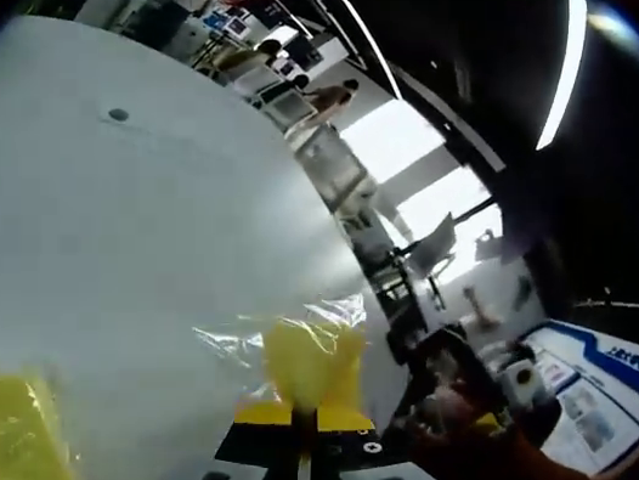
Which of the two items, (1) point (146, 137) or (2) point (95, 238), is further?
(1) point (146, 137)

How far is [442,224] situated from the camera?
0.751 meters

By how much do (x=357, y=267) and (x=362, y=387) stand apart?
34.1 centimetres

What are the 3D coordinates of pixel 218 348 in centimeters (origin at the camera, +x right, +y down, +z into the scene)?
(-9.4, 9.8, 20.9)

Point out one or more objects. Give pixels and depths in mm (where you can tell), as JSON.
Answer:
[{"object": "yellow silicone block", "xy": [315, 360]}, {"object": "clear plastic bag", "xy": [230, 342]}, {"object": "white counter", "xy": [111, 267], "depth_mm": 158}]

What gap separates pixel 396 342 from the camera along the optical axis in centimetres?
59.8

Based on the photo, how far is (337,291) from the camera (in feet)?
1.613

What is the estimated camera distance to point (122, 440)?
9.0 centimetres

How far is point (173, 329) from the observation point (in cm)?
18.1

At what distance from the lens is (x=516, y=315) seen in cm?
218.4

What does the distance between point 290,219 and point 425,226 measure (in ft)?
9.594

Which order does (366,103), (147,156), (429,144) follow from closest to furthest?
(147,156)
(429,144)
(366,103)

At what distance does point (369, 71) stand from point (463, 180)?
245.8 cm

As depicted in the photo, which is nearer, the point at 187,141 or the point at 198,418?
the point at 198,418

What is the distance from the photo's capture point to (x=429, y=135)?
3182 millimetres

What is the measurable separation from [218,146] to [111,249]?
297 mm

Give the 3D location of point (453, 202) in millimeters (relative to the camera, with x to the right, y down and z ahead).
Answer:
(1706, -522, 2947)

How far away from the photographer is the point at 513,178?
1.784 ft
